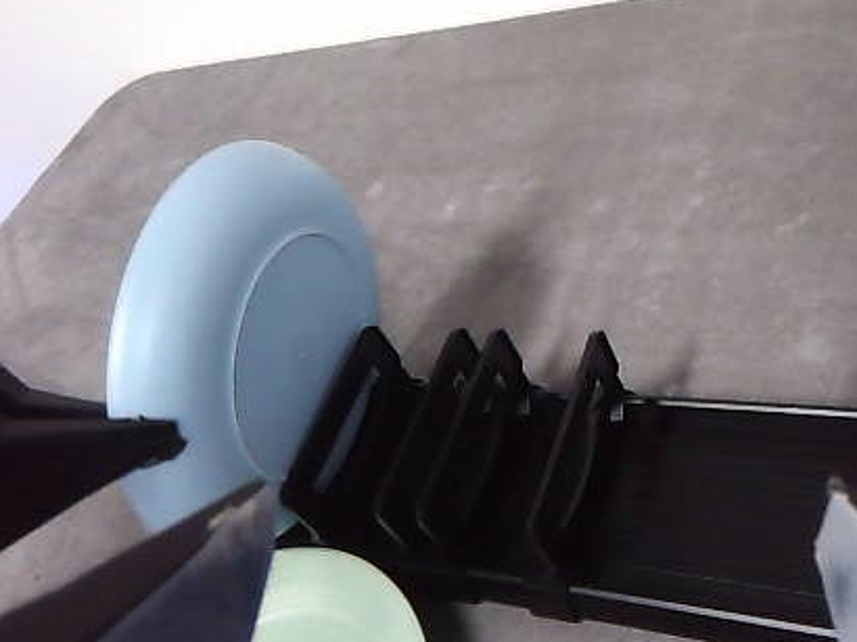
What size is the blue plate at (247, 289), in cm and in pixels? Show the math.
Real size ≈ 16.7 cm
Opposite edges: (130, 494), (321, 168)
Size in pixels = √((321 - 130)² + (494 - 168)²) = 378 px
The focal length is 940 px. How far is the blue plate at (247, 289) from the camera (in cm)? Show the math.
Distance from the camera = focal length · real size / size in pixels = 940 · 16.7 / 378 = 41.5 cm
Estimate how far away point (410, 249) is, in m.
0.65
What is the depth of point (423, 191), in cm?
68.9
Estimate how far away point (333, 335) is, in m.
0.47
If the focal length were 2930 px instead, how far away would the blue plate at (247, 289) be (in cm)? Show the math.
Distance from the camera = focal length · real size / size in pixels = 2930 · 16.7 / 378 = 129.4 cm
